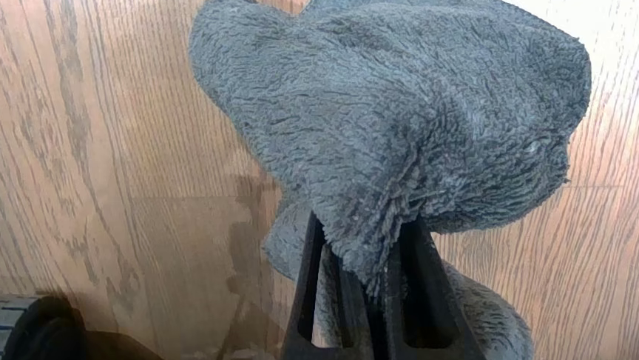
From the lens, pixel (x=174, y=223) is about 0.51 m away.
Measured from the camera, the farther of pixel (x=106, y=278) and pixel (x=622, y=236) is pixel (x=106, y=278).
From the viewpoint of this photo, pixel (x=600, y=275) is 0.47 m away.
A straight line from pixel (x=106, y=278) to pixel (x=622, y=236) would be 0.54 m long.
